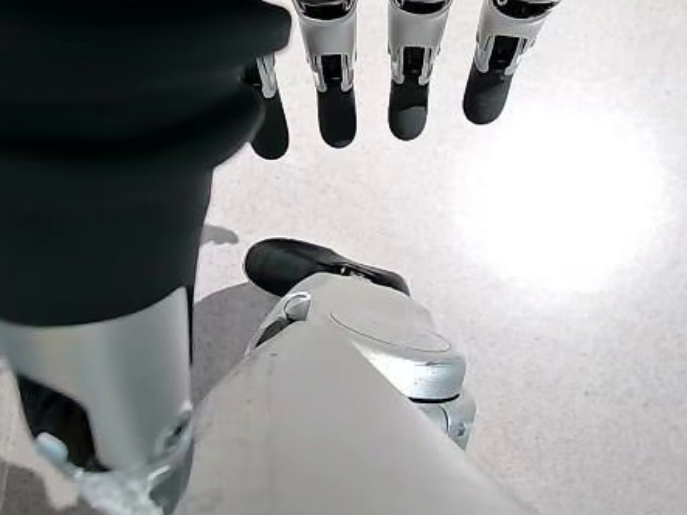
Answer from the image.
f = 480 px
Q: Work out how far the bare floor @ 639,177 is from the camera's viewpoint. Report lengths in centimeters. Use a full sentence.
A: The camera sees the bare floor @ 639,177 at a depth of 56.9 cm.
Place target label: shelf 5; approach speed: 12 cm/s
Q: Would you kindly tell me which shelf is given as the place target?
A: The place target is shelf 5.
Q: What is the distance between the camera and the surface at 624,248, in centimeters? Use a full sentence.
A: Measured from the camera, the surface at 624,248 is 57.5 cm away.
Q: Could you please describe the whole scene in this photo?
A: The view looks down past silver and black robotic parts, with several dark-tipped mechanical fingers reaching in from the top. Below them is a pale, lightly speckled floor with a bright patch of reflected light on the right. A light grey robot limb ending in a black tip extends up from the bottom, and some shadows fall on the left.
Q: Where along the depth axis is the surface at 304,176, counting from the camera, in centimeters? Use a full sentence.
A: The picture puts the surface at 304,176 at a depth of 59.5 cm.
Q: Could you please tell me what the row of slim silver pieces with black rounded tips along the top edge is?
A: Those are the fingers of a robotic hand.
